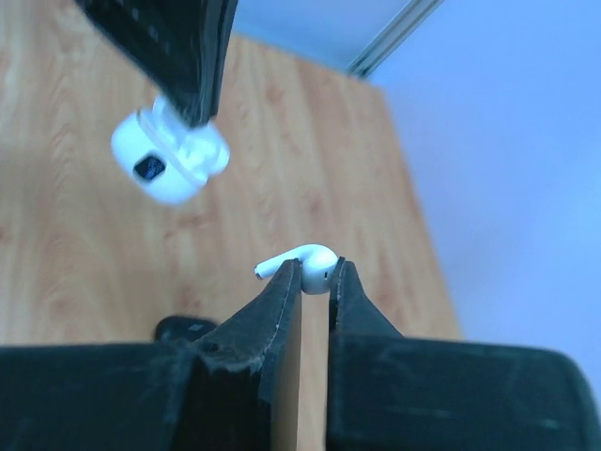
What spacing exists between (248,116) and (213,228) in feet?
0.613

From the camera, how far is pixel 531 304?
0.545m

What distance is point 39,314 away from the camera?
1.113ft

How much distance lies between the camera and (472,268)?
62.3 cm

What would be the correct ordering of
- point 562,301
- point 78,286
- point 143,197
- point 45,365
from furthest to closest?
point 562,301 > point 143,197 > point 78,286 > point 45,365

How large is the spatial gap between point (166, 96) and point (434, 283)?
1.753 ft

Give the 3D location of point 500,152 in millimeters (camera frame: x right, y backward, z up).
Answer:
(306, -592, 111)

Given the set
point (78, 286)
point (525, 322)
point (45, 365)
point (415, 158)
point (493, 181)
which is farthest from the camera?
point (415, 158)

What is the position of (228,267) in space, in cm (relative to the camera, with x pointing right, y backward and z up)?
(-7.8, -45.1, -4.6)

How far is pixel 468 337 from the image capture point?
622mm

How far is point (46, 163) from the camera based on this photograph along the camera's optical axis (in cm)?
39.1

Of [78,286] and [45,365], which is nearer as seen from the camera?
[45,365]

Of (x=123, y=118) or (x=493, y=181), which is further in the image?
(x=493, y=181)

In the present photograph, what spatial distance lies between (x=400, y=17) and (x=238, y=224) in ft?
1.730

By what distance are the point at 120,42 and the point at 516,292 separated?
0.570 metres

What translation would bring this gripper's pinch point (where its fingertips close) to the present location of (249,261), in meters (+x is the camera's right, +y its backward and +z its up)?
(-0.062, -0.319, -0.024)

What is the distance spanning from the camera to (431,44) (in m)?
0.709

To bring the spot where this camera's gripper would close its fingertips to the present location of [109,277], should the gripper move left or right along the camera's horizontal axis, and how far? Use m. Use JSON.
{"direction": "left", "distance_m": 0.178}

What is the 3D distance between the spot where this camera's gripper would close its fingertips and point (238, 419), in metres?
0.097

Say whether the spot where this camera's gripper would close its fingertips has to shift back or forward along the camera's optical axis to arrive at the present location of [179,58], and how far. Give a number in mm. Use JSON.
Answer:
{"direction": "forward", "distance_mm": 57}

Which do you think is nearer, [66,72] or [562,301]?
[66,72]

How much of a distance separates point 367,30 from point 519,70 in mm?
306

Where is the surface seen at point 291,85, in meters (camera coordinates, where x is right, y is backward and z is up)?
(-0.013, -0.647, 0.225)

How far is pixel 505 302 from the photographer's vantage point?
57.6cm

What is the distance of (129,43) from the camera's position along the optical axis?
0.206 metres

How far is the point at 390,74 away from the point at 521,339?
1.768 ft

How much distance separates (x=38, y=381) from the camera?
33 mm
